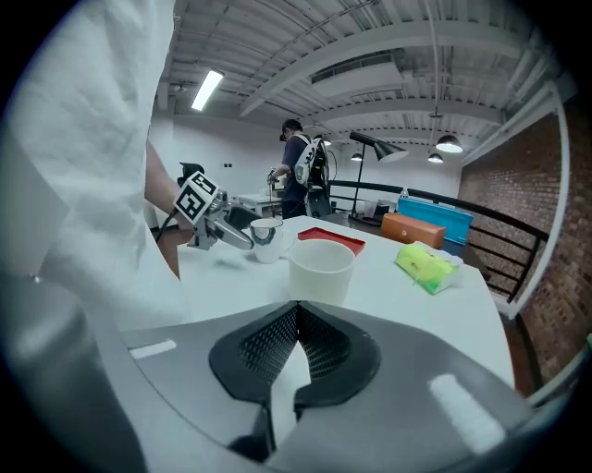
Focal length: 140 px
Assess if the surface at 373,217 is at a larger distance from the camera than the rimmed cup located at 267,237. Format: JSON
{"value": true}

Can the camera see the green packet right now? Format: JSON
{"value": true}

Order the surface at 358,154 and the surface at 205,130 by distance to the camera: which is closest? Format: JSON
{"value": "surface at 205,130"}

